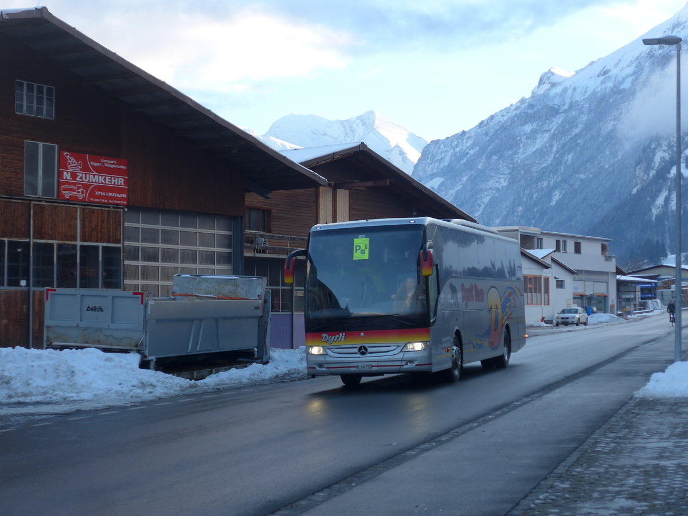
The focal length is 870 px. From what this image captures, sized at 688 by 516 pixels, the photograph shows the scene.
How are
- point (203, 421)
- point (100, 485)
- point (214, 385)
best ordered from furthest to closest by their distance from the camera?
point (214, 385) → point (203, 421) → point (100, 485)

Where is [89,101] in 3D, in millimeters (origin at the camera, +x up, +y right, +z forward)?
(4379, -7143, 24391)

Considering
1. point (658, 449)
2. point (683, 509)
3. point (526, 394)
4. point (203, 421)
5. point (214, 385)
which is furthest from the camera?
point (214, 385)

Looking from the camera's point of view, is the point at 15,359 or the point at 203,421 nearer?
the point at 203,421

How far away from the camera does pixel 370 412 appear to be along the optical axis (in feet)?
43.0

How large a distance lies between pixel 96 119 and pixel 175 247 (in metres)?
4.80

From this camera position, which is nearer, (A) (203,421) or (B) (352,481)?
(B) (352,481)

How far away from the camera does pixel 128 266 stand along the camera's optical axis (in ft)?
84.2

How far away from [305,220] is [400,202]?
6252 millimetres

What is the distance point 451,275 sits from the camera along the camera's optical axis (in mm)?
17625

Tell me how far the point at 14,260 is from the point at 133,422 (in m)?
11.6

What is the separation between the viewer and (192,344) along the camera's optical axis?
19.8 meters

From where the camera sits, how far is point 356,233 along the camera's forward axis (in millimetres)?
16734

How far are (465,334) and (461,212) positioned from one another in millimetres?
22332

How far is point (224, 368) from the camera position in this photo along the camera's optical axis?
68.3ft

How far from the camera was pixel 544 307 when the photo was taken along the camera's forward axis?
75.6 metres

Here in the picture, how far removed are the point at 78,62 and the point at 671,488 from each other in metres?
19.9

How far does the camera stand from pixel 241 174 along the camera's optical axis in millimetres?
28797

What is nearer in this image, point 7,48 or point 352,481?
point 352,481

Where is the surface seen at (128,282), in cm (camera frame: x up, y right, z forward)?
(-74, -638, 2580)

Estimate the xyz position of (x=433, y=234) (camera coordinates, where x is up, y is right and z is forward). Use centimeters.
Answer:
(46, 172, 1678)

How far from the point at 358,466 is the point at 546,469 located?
5.92 ft

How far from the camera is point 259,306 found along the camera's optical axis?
22.4 m
